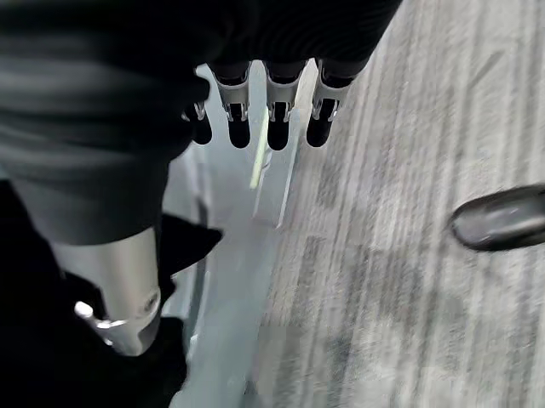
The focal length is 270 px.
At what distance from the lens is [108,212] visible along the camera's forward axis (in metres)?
0.06

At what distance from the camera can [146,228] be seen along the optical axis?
7.2 cm

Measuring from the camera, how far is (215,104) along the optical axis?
0.20m

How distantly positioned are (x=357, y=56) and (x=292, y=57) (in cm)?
2.5

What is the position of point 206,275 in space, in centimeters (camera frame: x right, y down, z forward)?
(-4.1, 4.7, 21.1)

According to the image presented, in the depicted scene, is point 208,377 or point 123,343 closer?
point 123,343

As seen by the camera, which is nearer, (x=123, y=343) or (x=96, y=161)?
(x=96, y=161)

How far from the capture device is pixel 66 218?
59 mm

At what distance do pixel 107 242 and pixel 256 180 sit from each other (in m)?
0.22

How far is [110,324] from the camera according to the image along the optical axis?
7.7 centimetres

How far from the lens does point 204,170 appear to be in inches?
7.76

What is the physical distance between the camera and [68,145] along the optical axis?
0.05m

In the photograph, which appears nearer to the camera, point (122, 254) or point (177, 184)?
point (122, 254)

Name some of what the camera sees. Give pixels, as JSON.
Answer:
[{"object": "dark laundry", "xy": [34, 341]}]

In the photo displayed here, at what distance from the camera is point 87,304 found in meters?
0.07

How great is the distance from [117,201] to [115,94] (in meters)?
0.02

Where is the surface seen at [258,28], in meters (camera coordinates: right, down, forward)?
(0.000, -0.049, 0.070)

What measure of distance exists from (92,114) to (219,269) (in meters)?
0.19
